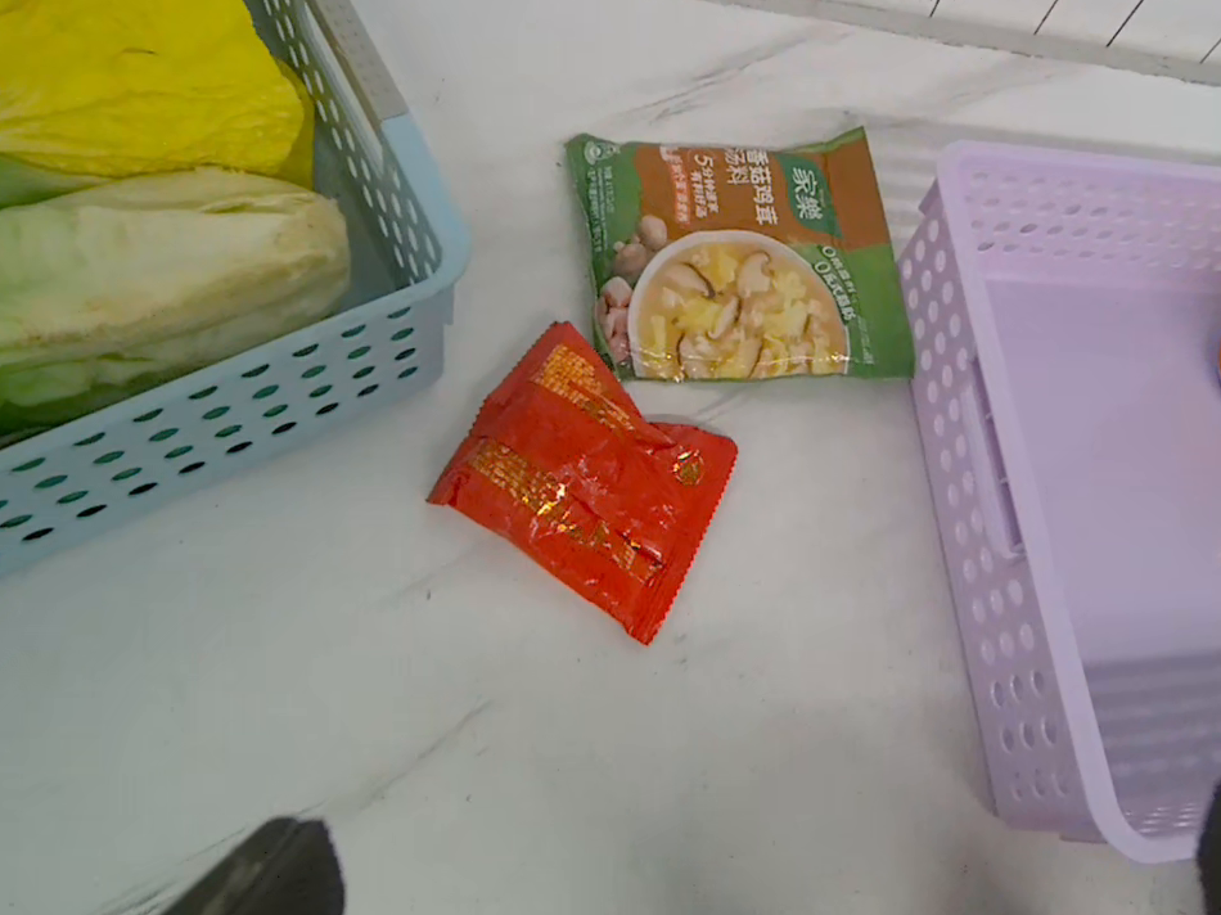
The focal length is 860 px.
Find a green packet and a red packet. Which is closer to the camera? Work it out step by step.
Green packet: pixel (740, 242), depth ≈ 39.5 cm
Red packet: pixel (604, 488), depth ≈ 32.6 cm
Comparison: 32.6 < 39.5
Closer: red packet
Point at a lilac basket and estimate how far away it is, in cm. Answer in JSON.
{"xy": [1204, 617], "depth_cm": 39.2}
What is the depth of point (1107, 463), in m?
0.412
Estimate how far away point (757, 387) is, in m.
0.383
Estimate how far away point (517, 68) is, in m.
0.420
